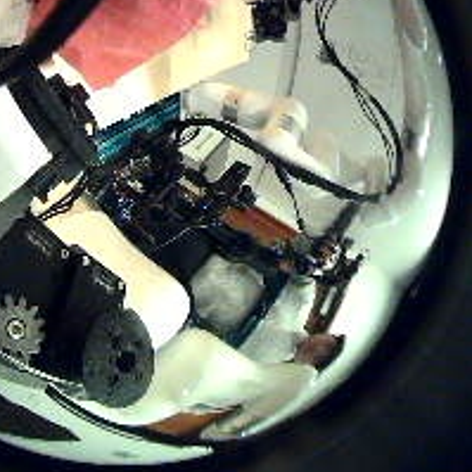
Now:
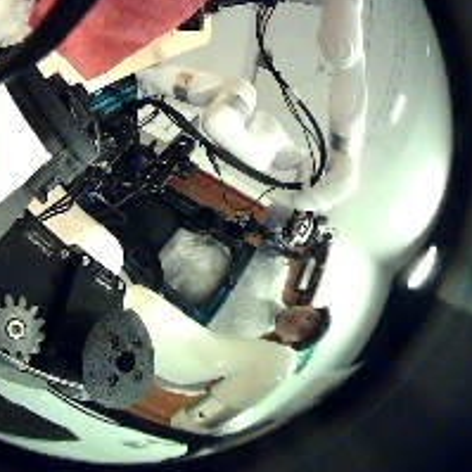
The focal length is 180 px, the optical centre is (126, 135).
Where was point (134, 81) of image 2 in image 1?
[176, 100]
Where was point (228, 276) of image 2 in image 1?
[260, 305]
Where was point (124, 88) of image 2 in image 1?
[166, 107]
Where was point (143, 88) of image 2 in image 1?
[187, 108]
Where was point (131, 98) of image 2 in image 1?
[173, 117]
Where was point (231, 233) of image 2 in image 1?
[266, 260]
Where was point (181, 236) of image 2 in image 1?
[214, 262]
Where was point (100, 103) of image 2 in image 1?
[141, 122]
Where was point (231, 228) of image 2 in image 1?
[266, 255]
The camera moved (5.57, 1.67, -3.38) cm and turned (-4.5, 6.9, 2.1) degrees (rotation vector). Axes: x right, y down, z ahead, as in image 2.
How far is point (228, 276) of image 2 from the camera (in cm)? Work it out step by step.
Match in image 1: (260, 305)
Lens distortion: too large to triangulate
Depth ≈ 46.4 cm
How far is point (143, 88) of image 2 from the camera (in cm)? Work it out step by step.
Match in image 1: (187, 108)
Lens distortion: small
With the camera's turn undone = (187, 108) rotated by (4.5, -6.9, -2.1) degrees = (163, 93)
Shift in x = 163 - 143 = 20 px
Pixels from centre = 163 - 126 = 37 px
Depth = (focal length * move right - pixels from centre * move ahead) / shift = (180 * 5.57 - 37 * (-3.38)) / 20 = (1002.6 - (-125.06)) / 20 = 1127.66 / 20 = 56.4 cm
